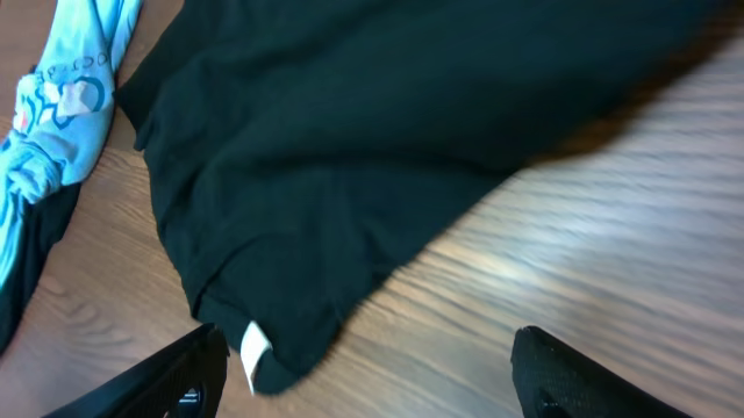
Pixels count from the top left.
(1) With the gripper not moving, is it right or left that the black cloth at column 293, row 120 must go in the image to align with it?
a. left
b. right
Solution: b.
(2) In the camera image, which side of the gripper is the white tag at column 254, row 344 on: left or right?
a. left
b. right
Solution: a.
(3) To get to the black cloth at column 293, row 120, does the white tag at column 254, row 344 need to travel up or down in the frame?
a. down
b. up
Solution: b.
